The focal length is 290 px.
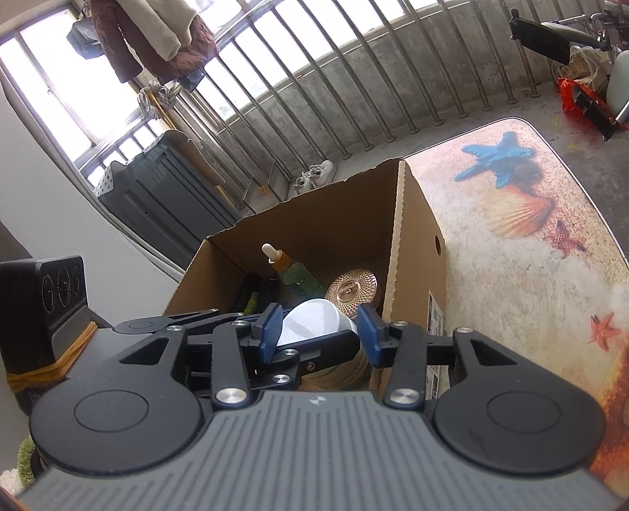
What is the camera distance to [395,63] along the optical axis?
1220 millimetres

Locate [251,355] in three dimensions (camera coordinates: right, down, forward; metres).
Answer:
(-0.023, 0.039, 0.095)

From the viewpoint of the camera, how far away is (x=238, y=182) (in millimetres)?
2019

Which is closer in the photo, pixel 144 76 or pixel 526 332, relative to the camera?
pixel 526 332

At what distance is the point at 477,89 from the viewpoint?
3.814 ft

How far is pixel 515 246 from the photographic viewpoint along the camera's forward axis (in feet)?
0.78

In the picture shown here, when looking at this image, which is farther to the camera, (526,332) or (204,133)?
(204,133)

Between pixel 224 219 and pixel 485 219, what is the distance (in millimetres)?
1251

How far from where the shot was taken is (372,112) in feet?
4.85

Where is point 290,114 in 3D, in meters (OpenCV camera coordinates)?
(-0.167, -0.757, 1.613)

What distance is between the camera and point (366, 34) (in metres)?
1.14

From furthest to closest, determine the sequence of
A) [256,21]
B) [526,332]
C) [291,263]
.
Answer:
[256,21] > [291,263] > [526,332]

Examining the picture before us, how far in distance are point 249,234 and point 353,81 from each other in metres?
1.33

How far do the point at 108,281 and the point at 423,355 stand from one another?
3.436ft

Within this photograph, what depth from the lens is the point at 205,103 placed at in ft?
5.51

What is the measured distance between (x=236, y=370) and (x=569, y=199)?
0.33 m

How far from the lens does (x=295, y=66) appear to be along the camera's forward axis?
1372 mm

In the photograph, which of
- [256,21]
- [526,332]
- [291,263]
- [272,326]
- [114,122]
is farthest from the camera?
[114,122]

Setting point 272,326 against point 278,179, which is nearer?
point 272,326

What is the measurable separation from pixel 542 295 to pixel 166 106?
7.008 ft

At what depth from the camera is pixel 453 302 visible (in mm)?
246

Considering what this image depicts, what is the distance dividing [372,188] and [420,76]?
1.31m

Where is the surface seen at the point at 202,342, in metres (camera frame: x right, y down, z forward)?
(-0.038, 0.033, 0.088)
